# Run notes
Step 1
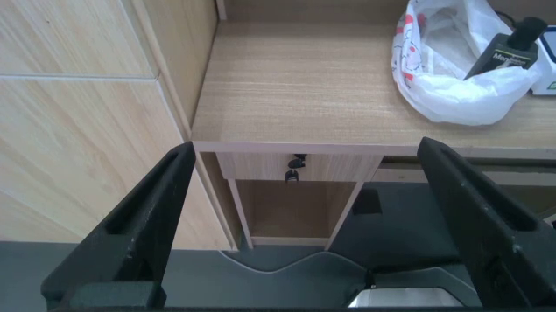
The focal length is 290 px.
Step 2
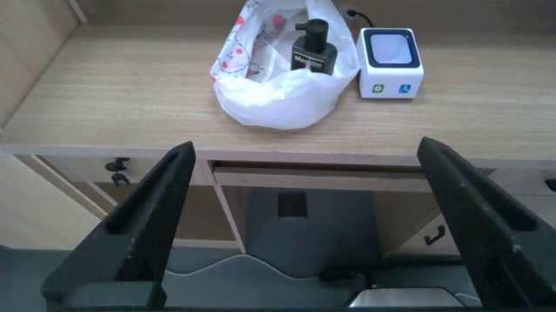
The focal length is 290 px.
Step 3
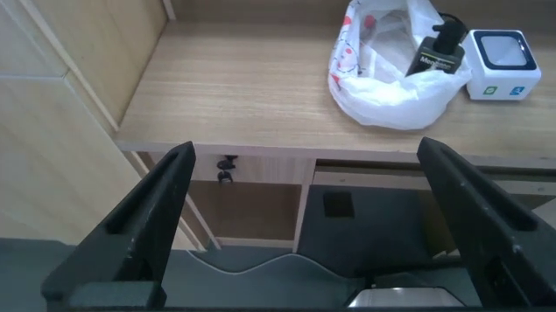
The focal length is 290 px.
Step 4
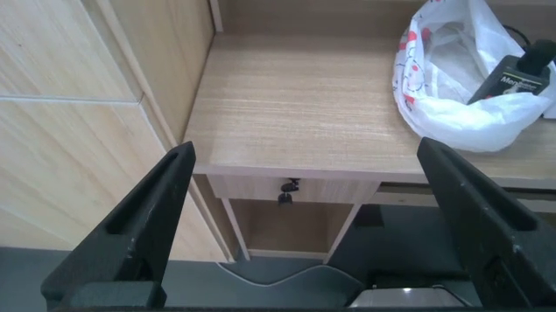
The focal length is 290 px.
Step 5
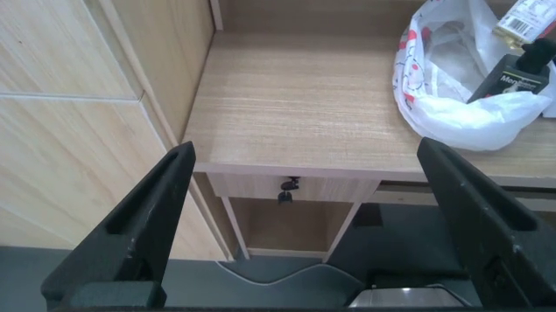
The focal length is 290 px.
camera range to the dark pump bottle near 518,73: 40.6 cm
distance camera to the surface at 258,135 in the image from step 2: 46.1 cm
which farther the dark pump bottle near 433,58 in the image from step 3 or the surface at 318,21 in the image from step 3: the surface at 318,21 in the image from step 3
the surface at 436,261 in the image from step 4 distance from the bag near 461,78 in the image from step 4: 78.0 cm
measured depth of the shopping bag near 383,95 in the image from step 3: 42.3 cm
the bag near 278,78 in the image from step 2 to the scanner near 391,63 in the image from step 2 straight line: 19.7 cm
